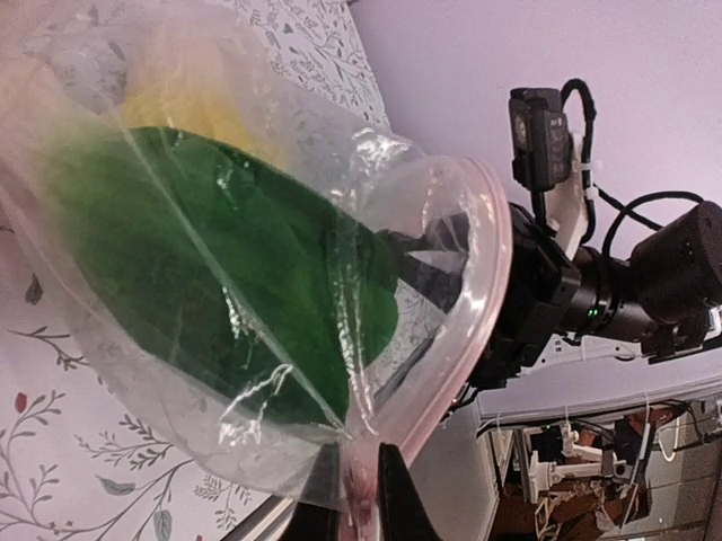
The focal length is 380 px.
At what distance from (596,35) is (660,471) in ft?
15.226

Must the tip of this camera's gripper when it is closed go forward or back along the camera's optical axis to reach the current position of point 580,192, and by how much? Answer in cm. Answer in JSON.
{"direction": "forward", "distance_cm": 8.3}

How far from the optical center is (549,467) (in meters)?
1.155

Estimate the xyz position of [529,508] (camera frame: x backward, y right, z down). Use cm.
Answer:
(-272.0, 153.5, 216.8)

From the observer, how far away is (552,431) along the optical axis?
1.151 meters

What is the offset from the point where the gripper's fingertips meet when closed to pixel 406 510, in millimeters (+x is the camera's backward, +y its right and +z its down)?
(30, 9, -5)

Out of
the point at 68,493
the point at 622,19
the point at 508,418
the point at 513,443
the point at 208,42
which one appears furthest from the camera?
the point at 513,443

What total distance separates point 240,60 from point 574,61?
1.949 ft

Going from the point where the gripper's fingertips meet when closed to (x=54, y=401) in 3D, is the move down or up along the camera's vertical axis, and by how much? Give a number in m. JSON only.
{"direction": "down", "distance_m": 0.026}

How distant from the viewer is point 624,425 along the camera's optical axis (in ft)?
2.091

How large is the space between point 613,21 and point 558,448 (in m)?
1.291

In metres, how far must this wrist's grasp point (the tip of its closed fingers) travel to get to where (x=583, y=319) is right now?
0.176

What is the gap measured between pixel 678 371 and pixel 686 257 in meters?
0.681

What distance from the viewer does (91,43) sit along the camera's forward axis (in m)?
0.216

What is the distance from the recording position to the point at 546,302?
0.176 m

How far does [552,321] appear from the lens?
0.181 metres

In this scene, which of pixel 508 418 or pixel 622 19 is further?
pixel 508 418

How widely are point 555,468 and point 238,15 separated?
155.2 cm

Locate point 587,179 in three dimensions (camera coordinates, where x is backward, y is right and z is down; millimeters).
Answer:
(-169, 117, -44)

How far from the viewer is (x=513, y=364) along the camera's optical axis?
0.648 feet

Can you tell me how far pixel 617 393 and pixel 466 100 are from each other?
68.0 cm

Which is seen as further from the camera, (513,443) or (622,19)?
(513,443)

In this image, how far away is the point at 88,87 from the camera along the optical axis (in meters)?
0.214

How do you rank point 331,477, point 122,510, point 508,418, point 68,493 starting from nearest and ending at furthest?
point 331,477, point 68,493, point 122,510, point 508,418

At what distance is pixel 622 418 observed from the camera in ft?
2.097

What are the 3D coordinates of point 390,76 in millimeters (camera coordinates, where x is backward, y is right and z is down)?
(-748, 71, -402)

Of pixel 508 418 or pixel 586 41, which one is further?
pixel 508 418
